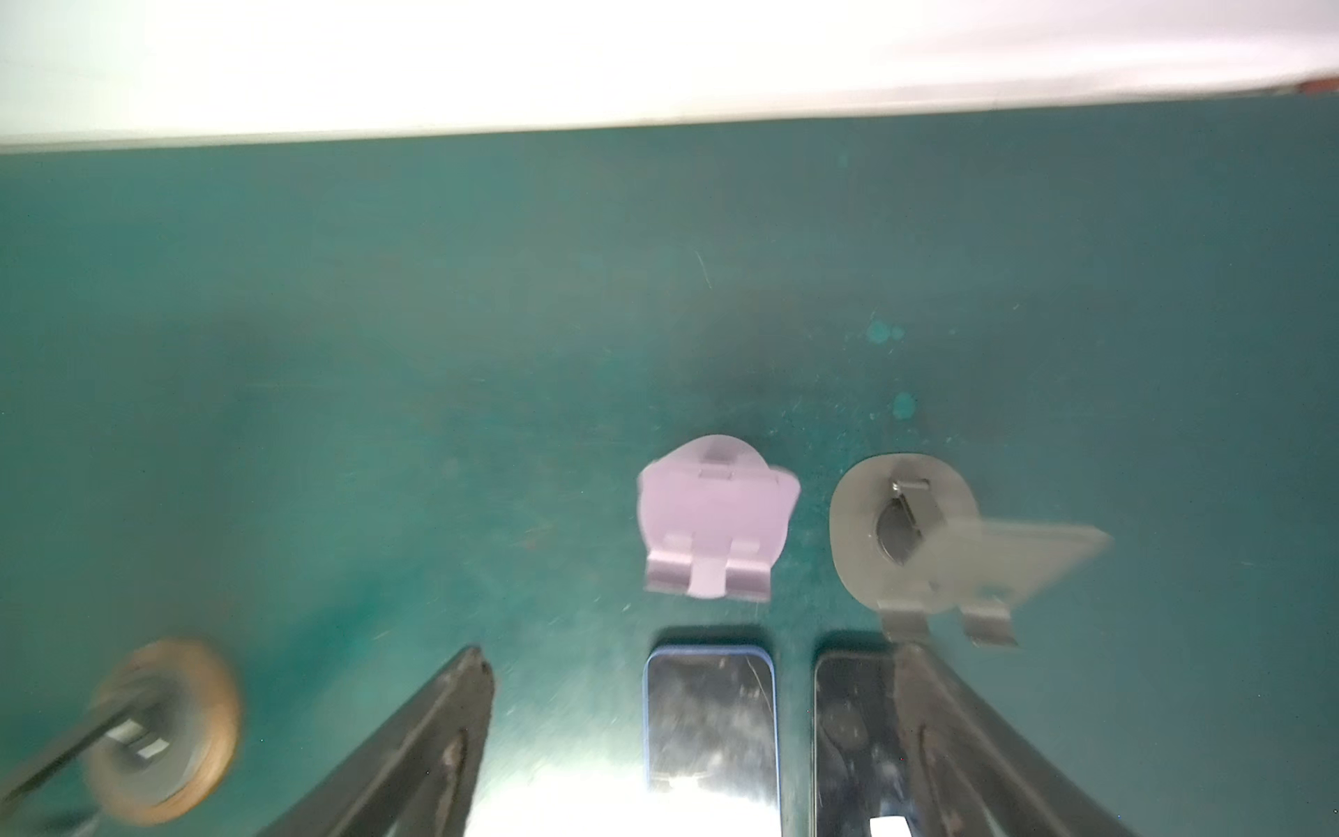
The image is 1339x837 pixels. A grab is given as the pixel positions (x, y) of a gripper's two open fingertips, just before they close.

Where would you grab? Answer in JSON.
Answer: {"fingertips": [[662, 612], [694, 419]]}

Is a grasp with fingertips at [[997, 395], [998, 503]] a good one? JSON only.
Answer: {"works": false, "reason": "misses"}

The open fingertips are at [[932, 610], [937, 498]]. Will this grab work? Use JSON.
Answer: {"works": true}

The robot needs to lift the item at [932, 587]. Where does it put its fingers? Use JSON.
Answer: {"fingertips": [[960, 634], [984, 483]]}

